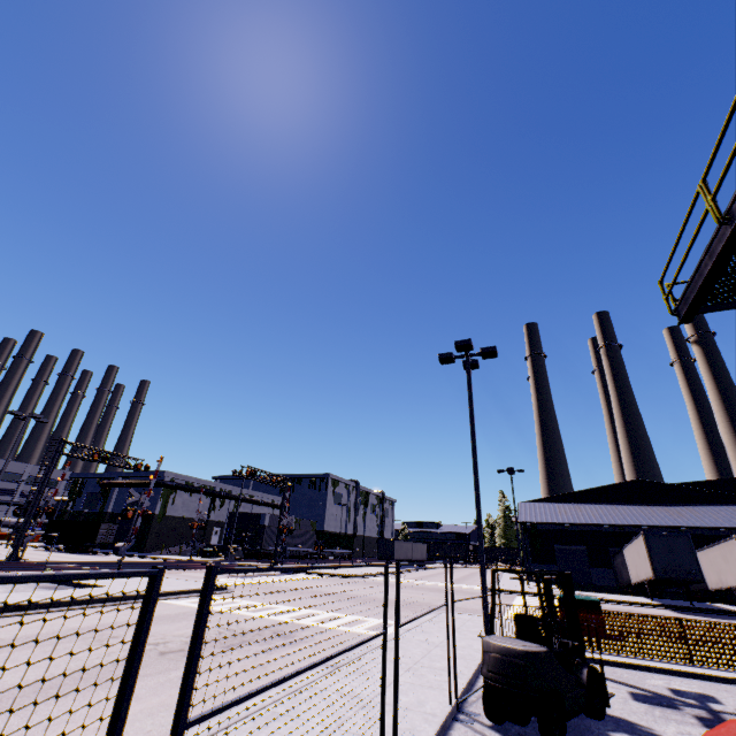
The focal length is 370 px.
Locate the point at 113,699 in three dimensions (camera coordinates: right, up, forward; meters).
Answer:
(-4.32, -5.62, 6.23)

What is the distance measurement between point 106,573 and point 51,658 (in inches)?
11.6

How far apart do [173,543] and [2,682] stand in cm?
5524

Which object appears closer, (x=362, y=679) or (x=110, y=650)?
(x=362, y=679)

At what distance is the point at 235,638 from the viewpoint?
10.5 metres

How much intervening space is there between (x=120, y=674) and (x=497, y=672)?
7297 mm

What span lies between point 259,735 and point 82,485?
7308 cm

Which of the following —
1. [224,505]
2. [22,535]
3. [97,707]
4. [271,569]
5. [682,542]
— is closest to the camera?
[271,569]

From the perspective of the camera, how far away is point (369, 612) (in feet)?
53.3

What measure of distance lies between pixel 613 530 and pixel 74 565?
47219mm

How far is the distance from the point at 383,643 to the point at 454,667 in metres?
3.68

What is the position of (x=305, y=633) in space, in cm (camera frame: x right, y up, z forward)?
(-200, -846, 1174)

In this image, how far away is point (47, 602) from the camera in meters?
12.7

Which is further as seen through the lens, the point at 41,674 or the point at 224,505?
the point at 224,505

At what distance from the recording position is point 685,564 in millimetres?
23469

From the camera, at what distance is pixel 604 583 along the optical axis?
120 ft

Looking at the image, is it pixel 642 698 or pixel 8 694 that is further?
pixel 642 698

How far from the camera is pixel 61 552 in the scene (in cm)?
4444

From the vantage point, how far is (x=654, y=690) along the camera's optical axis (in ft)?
26.1

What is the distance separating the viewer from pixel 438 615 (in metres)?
14.7

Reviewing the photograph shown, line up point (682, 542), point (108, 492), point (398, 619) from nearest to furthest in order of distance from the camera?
1. point (398, 619)
2. point (682, 542)
3. point (108, 492)

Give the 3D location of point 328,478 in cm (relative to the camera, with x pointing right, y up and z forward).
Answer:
(-819, -2292, 7600)

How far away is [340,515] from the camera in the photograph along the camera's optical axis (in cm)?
7956
